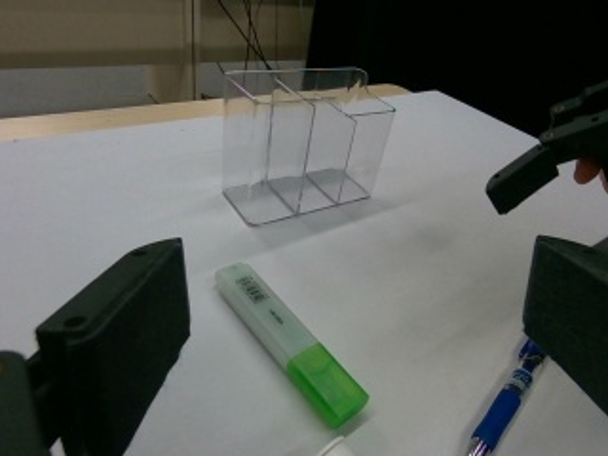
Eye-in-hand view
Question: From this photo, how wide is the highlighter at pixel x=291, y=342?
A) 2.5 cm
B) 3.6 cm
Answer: A

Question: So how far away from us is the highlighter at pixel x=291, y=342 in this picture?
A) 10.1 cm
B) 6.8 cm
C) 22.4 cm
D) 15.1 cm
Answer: C

